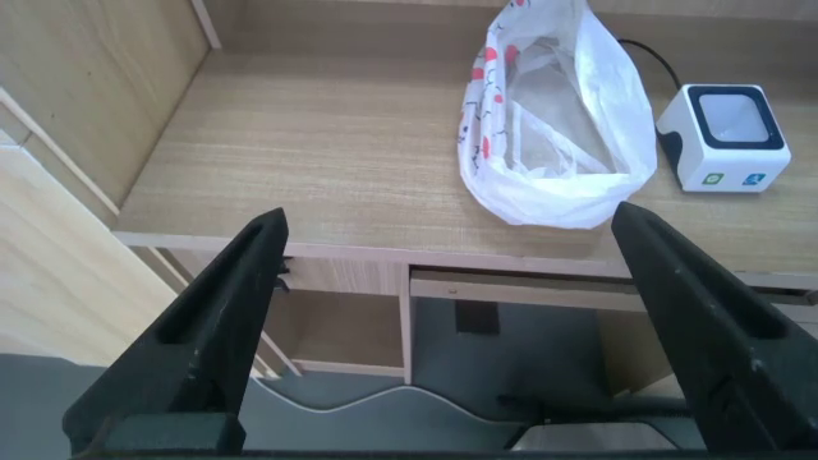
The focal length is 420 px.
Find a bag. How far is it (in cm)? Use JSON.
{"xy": [550, 128], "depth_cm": 50.4}
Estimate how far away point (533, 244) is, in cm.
42.6
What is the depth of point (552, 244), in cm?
42.6
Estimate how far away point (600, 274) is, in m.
0.430
